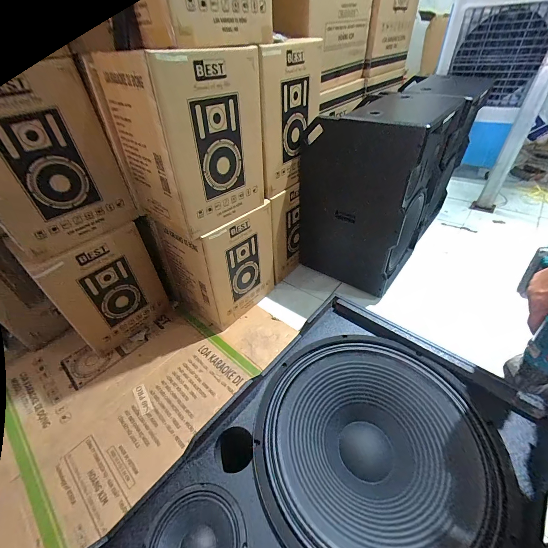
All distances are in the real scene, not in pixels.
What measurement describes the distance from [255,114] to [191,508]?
1121 mm

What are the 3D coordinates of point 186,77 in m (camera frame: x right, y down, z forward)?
(-0.226, -0.508, 0.714)

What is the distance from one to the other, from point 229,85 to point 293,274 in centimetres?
100.8

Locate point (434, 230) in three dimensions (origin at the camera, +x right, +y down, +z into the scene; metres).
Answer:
(1.144, -0.310, 1.966)

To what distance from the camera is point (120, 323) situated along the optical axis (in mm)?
1255

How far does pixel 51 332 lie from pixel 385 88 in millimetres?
2424

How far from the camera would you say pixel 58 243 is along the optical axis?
952mm

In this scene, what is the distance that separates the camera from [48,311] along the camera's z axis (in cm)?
127.9

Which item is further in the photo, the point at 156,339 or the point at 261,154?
the point at 156,339

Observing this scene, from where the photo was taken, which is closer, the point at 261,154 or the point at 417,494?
the point at 417,494

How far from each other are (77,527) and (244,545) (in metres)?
0.75

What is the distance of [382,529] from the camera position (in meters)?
0.46

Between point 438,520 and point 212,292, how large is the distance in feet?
3.08

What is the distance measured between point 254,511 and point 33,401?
1166 millimetres

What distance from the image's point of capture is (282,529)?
43.7 centimetres

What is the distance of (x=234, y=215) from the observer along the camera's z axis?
109.6 centimetres

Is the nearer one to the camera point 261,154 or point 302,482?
point 302,482

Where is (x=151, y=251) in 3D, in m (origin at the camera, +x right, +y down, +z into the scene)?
(-0.563, -0.102, 1.267)

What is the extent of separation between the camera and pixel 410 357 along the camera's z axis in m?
0.64

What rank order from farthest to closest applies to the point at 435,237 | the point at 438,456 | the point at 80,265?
the point at 435,237
the point at 80,265
the point at 438,456

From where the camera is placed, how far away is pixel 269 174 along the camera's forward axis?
1.19 metres

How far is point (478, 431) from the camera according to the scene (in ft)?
1.75

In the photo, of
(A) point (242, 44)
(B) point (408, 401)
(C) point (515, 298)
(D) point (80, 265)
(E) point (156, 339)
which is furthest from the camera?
(C) point (515, 298)
